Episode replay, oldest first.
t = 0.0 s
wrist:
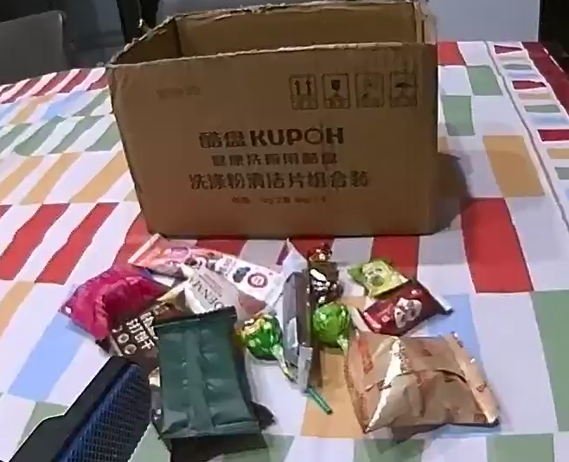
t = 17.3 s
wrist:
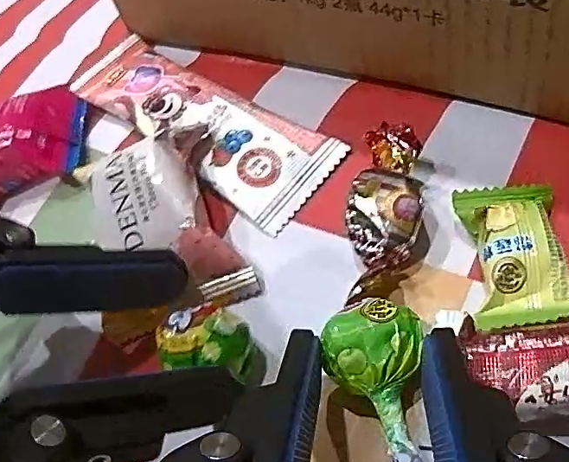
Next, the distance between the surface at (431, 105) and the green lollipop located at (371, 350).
About 3.9 in.
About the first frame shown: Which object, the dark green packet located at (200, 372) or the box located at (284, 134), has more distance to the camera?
The box.
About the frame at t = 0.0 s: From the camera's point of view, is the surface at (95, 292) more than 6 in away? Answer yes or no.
Yes.
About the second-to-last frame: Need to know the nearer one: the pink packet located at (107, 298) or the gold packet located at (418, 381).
The gold packet.
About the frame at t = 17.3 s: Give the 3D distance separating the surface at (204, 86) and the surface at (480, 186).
About 4.3 in.
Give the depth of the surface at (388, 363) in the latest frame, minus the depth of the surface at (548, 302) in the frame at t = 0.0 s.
-8.0 in.
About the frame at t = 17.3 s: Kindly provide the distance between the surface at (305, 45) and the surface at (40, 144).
About 4.3 in.
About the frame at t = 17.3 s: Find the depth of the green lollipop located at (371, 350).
About 4.6 in.
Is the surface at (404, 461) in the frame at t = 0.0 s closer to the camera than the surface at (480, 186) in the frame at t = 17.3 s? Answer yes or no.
No.
